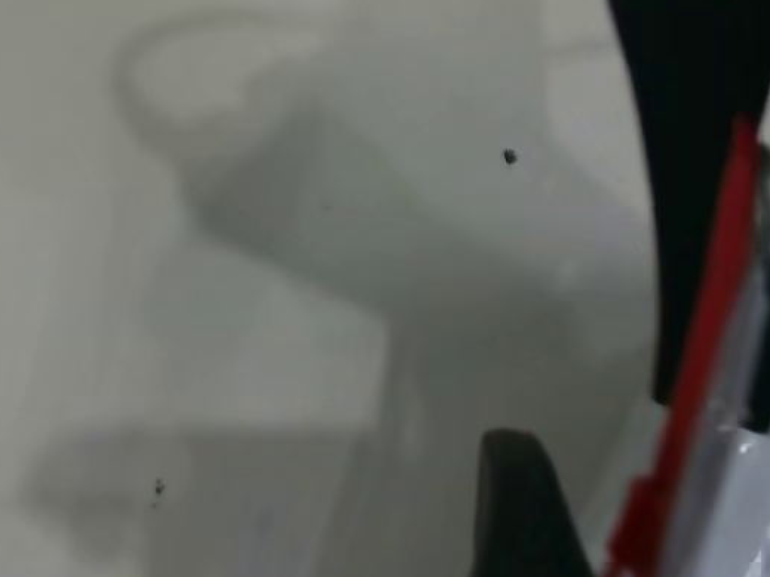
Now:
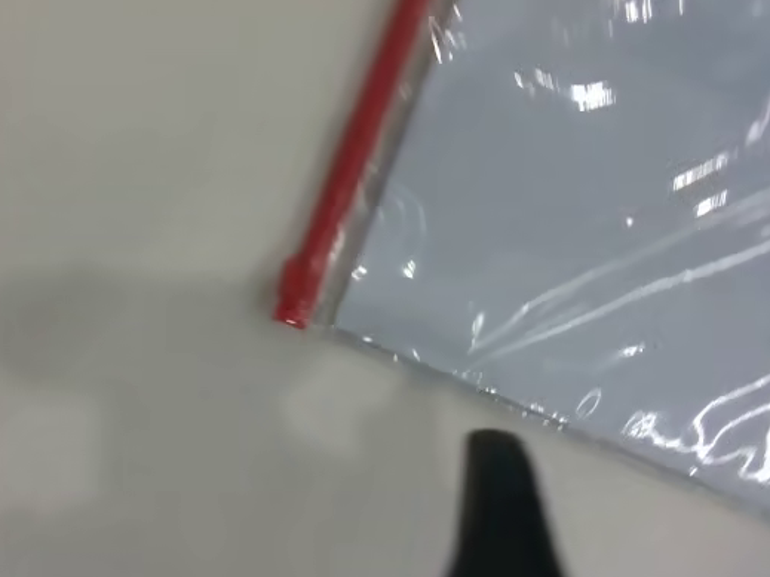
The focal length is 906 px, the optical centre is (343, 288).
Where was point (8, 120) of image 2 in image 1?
out of view
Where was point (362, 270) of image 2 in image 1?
out of view
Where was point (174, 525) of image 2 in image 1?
out of view
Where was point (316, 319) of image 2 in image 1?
out of view
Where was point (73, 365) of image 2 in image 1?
out of view
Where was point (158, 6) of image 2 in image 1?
out of view
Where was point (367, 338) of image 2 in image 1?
out of view
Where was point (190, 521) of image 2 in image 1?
out of view
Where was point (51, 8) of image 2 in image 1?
out of view
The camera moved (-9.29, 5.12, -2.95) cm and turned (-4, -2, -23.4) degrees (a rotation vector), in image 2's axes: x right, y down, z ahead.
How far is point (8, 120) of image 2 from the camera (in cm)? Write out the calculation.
In image 1: out of view, so can't triangulate
Depth by eye ≈ 25.9 cm
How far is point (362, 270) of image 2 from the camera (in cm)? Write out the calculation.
In image 1: out of view, so can't triangulate
Depth by eye ≈ 27.4 cm
